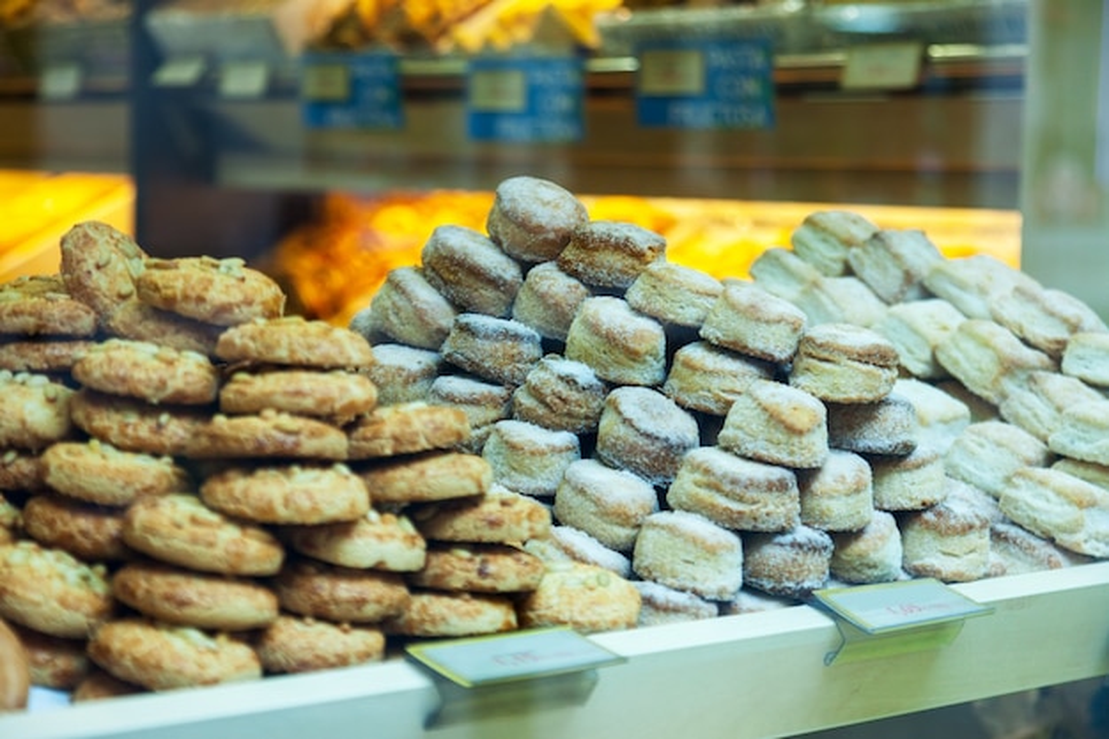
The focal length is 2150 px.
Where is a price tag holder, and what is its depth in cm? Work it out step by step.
Position in the image: (511, 672)
Endpoints: (434, 681), (624, 660)
Apparent span = √((624 - 434)² + (681 - 660)²) = 191 px
Real span ≈ 7.3 cm
Distance = focal length × real span / apparent span = 2150 × 7.3 / 191 = 82.2 cm
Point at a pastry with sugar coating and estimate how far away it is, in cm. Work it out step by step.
Position in the image: (736, 491)
Endpoints: (675, 477), (799, 507)
Apparent span = √((799 - 675)² + (507 - 477)²) = 128 px
Real span ≈ 5.6 cm
Distance = focal length × real span / apparent span = 2150 × 5.6 / 128 = 94.1 cm
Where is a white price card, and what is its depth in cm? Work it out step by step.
Position in the image: (512, 656)
Endpoints: (413, 658), (622, 658)
Apparent span = 622 - 413 = 209 px
Real span ≈ 8.0 cm
Distance = focal length × real span / apparent span = 2150 × 8.0 / 209 = 82.3 cm
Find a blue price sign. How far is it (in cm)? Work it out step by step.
Position in the image: (705, 84)
Endpoints: (636, 85), (773, 82)
Apparent span = √((773 - 636)² + (85 - 82)²) = 137 px
Real span ≈ 11.0 cm
Distance = focal length × real span / apparent span = 2150 × 11.0 / 137 = 172.6 cm
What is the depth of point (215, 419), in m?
0.812
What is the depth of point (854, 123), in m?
1.705
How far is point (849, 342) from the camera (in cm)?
98.8
